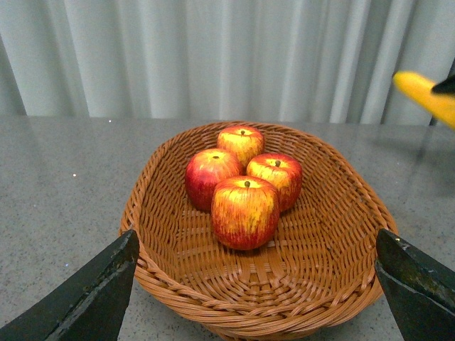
**Question:** How much more forward travel do the fingers need to be level with the held banana at pixel (426, 96), in centimetres? Round it. Number only.
**Answer:** 31

**Question:** Left of the end effector or right of it, where's the held banana at pixel (426, 96)?
**Answer:** right

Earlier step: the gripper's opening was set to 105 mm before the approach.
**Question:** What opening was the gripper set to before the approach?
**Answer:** 105 mm

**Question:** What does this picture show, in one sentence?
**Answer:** A round wicker basket holding four red and yellow apples sits on a speckled grey surface in front of a pale curtain, with dark gripper fingers at the bottom and a blurry yellow object at the right edge.

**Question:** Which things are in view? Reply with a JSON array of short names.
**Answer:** ["wicker basket", "apples", "grey speckled surface", "pale curtain", "dark gripper fingers", "blurry yellow object"]

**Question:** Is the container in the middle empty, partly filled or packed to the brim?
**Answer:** Partly filled

